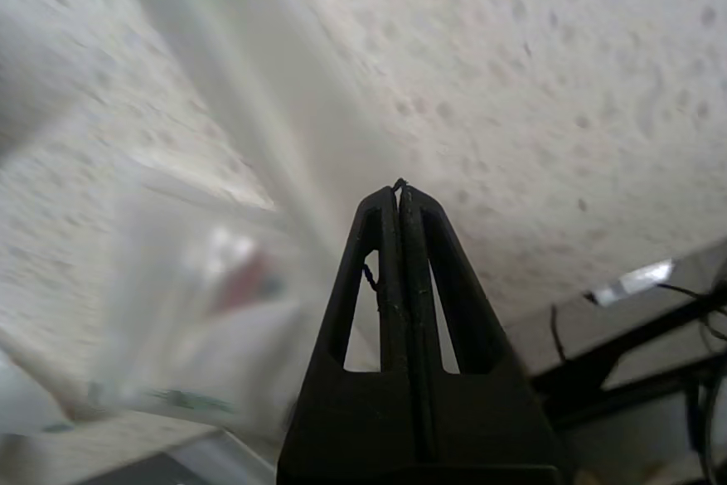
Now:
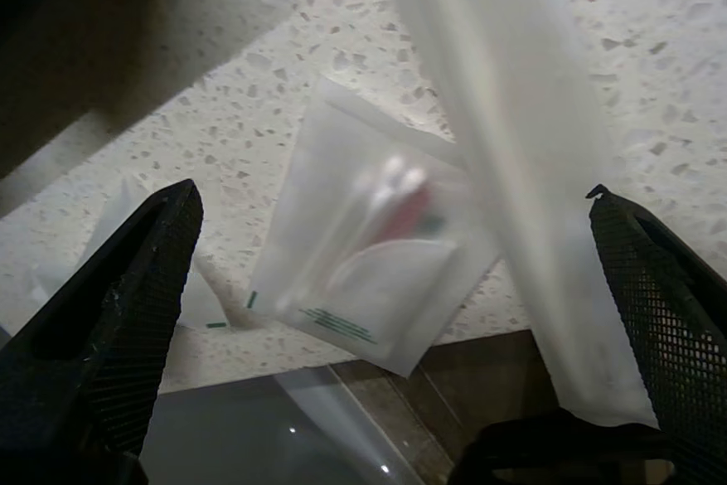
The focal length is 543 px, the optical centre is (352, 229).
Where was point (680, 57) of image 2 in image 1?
[462, 117]
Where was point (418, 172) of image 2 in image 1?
[247, 242]
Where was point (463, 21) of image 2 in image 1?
[264, 97]
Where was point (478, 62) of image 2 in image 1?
[285, 134]
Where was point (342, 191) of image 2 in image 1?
[172, 269]
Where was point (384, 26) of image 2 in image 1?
[186, 105]
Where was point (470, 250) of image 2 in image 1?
[312, 307]
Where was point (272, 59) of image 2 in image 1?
[72, 145]
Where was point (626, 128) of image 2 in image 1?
[429, 181]
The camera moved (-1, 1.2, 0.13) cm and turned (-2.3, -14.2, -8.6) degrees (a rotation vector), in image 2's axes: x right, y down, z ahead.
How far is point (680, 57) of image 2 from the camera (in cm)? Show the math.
Match in image 1: (462, 117)
Lens distortion: small
Corrected for the turn = (462, 117) rotated by (2.3, 14.2, 8.6) degrees = (634, 113)
Disparity in y = 113 - 57 = 56 px
Pixels from centre = 113 - 229 = -116 px
Depth = (focal length × move down - pixels from centre × move ahead) / disparity = (543 × 1.2 - (-116) × 0.13) / 56 = (651.6 - (-15.08)) / 56 = 666.68 / 56 = 11.9 cm
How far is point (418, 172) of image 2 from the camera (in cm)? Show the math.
Match in image 1: (247, 242)
Lens distortion: small
Corrected for the turn = (247, 242) rotated by (2.3, 14.2, 8.6) degrees = (383, 215)
Disparity in y = 215 - 172 = 43 px
Pixels from centre = 215 - 229 = -14 px
Depth = (focal length × move down - pixels from centre × move ahead) / disparity = (543 × 1.2 - (-14) × 0.13) / 43 = (651.6 - (-1.82)) / 43 = 653.42 / 43 = 15.2 cm
